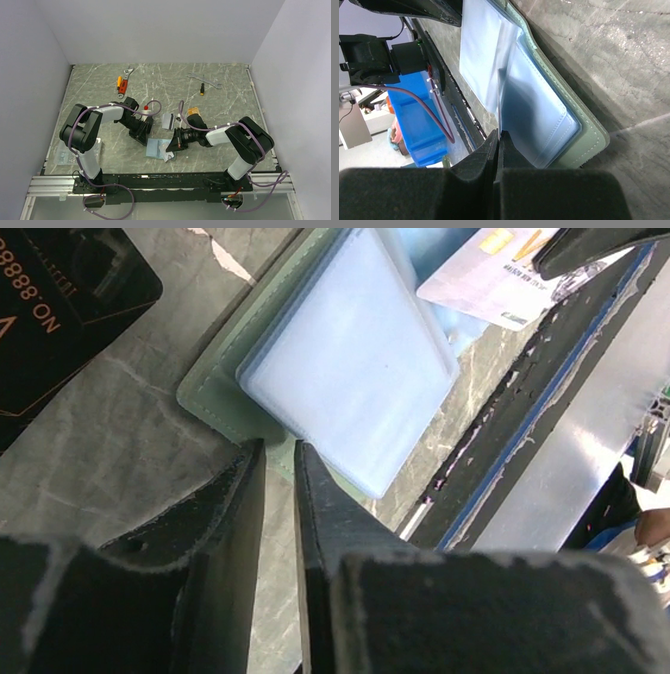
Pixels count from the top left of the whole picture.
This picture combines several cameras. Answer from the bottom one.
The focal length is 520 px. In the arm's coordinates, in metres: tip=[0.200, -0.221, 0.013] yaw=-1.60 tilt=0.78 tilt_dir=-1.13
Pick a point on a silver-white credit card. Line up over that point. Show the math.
Silver-white credit card: at (499, 264)
Going straight down, the gripper lands at: (268, 443)
Error right in the image ~ 0.082 m
Error up in the image ~ 0.041 m
Image right, in the arm's axes = (cos(yaw), sin(yaw)) = (cos(-1.60), sin(-1.60)) = (-0.029, -1.000)
Image up, in the arm's axes = (-sin(yaw), cos(yaw)) = (1.000, -0.029)
Move = error right * image right + error up * image up = 0.082 * (-0.029, -1.000) + 0.041 * (1.000, -0.029) = (0.039, -0.083) m
Target = tip + move = (0.200, -0.221) + (0.039, -0.083) = (0.239, -0.304) m
Length of the move = sqrt(0.039**2 + (-0.083)**2) = 0.092 m
Lined up already (within 0.02 m)? 0.092 >= 0.02, so no
